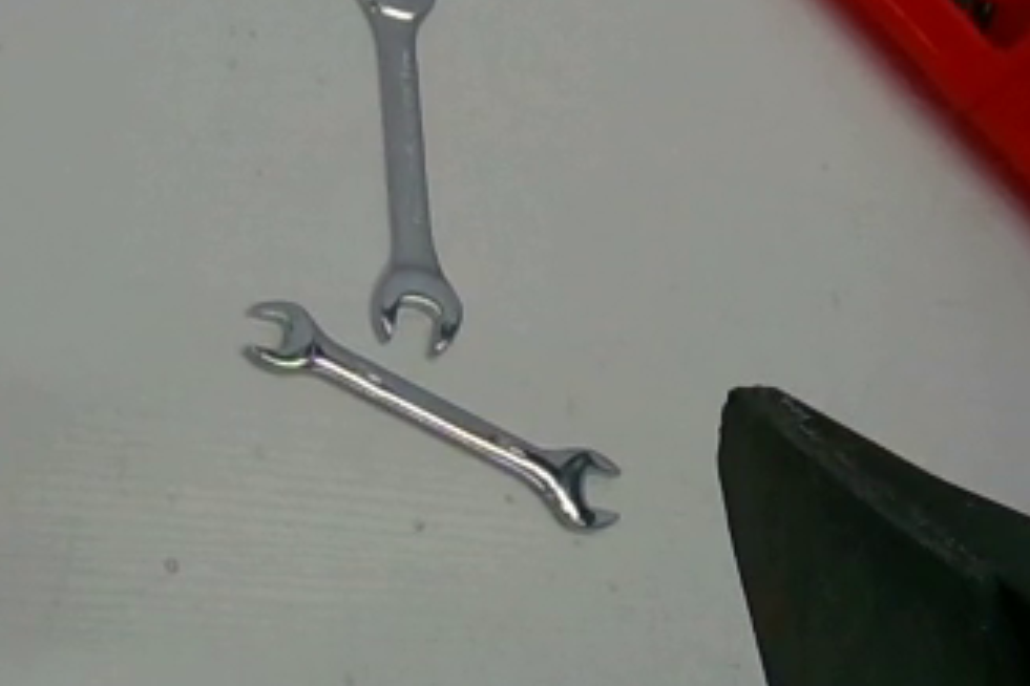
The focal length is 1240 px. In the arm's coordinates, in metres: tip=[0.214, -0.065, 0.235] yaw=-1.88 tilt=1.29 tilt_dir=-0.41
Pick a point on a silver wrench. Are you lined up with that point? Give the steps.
Silver wrench: at (559, 473)
Where the gripper would land if it went straight down: (101, 632)
Gap right in the picture ≈ 0.155 m
Gap up in the picture ≈ 0.059 m
Picture right, in the arm's axes = (cos(yaw), sin(yaw)) = (cos(-1.88), sin(-1.88)) = (-0.304, -0.953)
Picture up, in the arm's axes = (-sin(yaw), cos(yaw)) = (0.953, -0.304)
Move = gap right × picture right + gap up × picture up = 0.155 × (-0.304, -0.953) + 0.059 × (0.953, -0.304) = (0.009, -0.166) m
Target = tip + move = (0.214, -0.065) + (0.009, -0.166) = (0.223, -0.231) m
Length of the move = √(0.009² + (-0.166)²) = 0.166 m
Lined up (within 0.02 m)? 0.166 ≥ 0.02, so no
